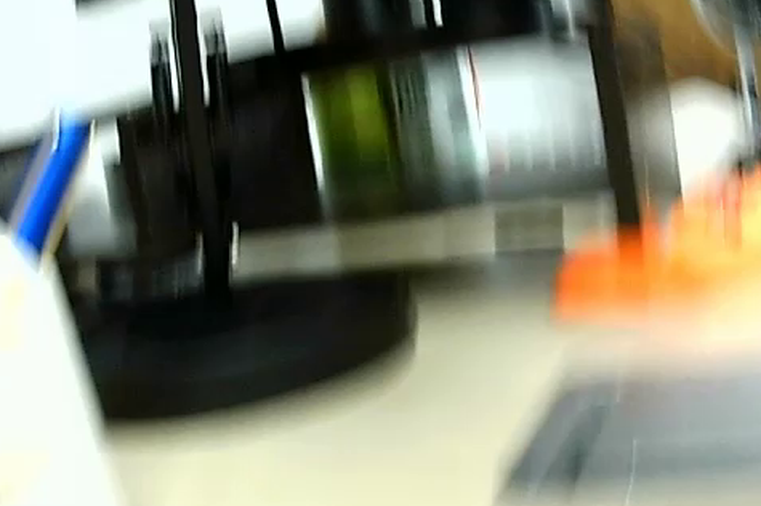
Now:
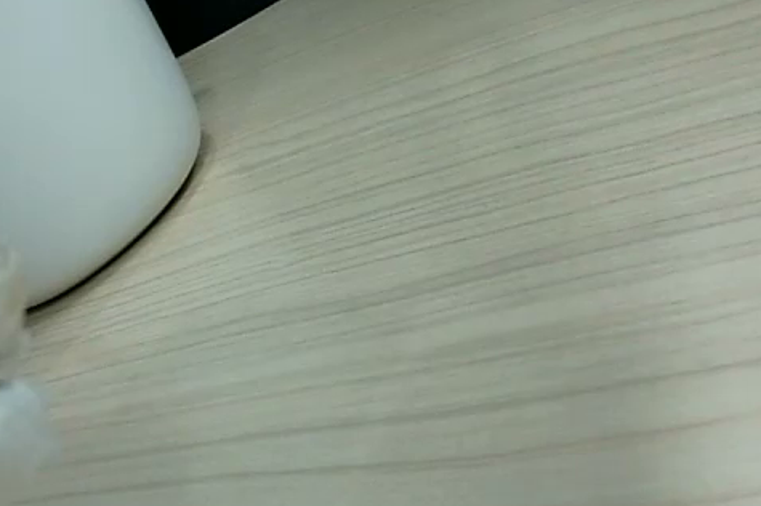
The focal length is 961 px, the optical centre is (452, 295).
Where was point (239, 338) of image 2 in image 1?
out of view
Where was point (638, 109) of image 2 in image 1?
out of view
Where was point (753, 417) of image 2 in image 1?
out of view
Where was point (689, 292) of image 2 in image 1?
out of view
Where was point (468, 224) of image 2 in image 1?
out of view
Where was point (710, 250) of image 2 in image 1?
out of view
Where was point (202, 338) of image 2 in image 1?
out of view
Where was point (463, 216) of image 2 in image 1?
out of view
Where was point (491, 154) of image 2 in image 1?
out of view
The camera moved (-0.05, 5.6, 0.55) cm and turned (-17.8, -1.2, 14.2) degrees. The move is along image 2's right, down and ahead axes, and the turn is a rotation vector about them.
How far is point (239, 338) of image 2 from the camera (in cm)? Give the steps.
Match in image 1: out of view, so can't triangulate
Depth ≈ 14.6 cm
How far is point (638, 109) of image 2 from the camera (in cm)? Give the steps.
Match in image 1: out of view, so can't triangulate
Depth ≈ 14.6 cm
